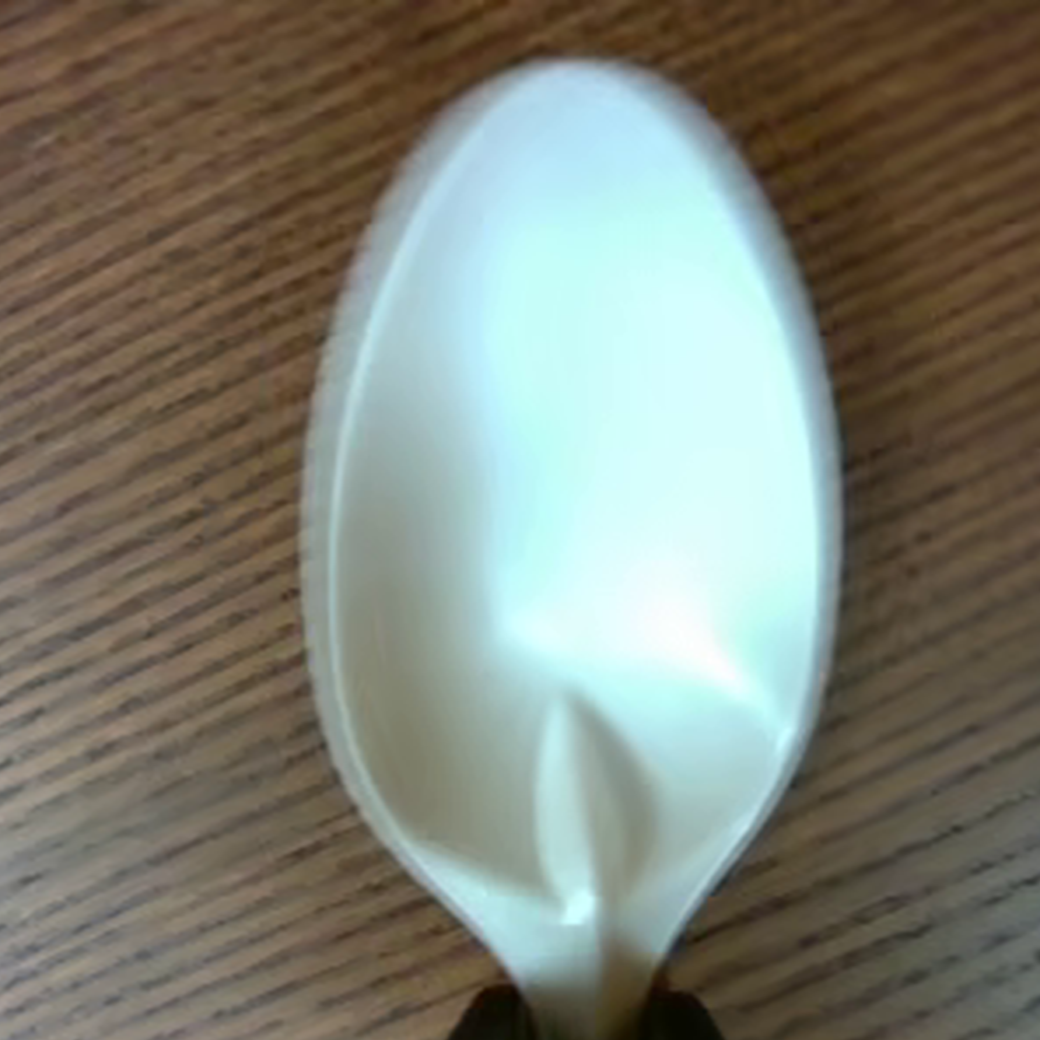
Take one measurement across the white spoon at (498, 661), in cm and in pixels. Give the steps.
Actual span ≈ 4.0 cm
Edges: (309, 661), (824, 661)
Span in the image = 824 - 309 = 515 px
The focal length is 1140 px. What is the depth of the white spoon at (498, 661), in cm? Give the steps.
Distance = focal length × actual span / span in the image = 1140 × 4.0 / 515 = 8.9 cm
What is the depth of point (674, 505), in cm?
8.4
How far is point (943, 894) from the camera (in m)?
0.10
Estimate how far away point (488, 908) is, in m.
0.09
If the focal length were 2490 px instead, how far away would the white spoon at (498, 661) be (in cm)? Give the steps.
Distance = focal length × actual span / span in the image = 2490 × 4.0 / 515 = 19.3 cm
